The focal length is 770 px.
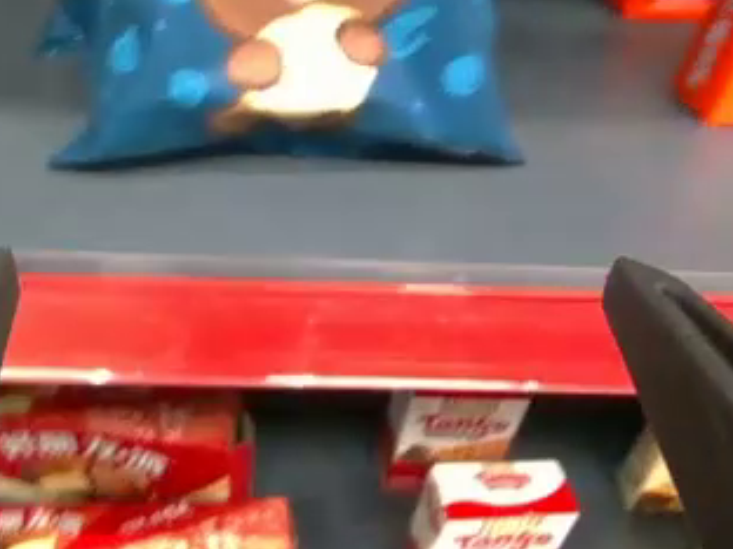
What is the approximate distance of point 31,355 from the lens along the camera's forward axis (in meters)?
0.275

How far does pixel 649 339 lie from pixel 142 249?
210mm

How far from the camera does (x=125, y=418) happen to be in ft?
1.872

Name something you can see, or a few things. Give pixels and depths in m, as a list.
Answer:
- red shelf lip (290, 329): 0.287 m
- blue bear bag (290, 8): 0.288 m

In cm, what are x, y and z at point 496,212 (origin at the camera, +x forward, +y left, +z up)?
(32.9, -5.2, 2.6)

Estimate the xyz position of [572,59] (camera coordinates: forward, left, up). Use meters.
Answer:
(0.449, -0.112, 0.119)

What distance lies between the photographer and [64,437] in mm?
566

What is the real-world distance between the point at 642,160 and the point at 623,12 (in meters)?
0.172

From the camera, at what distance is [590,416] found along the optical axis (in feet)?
2.530

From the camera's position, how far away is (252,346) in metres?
0.287

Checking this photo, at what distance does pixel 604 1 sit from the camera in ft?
1.704

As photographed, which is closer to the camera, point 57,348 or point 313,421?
point 57,348

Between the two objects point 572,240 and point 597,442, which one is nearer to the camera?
point 572,240

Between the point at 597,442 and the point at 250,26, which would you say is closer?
the point at 250,26

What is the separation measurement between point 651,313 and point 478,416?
541 mm

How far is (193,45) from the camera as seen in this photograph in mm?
284

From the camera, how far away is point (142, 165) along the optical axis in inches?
12.84

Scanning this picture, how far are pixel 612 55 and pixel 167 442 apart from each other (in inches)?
15.65
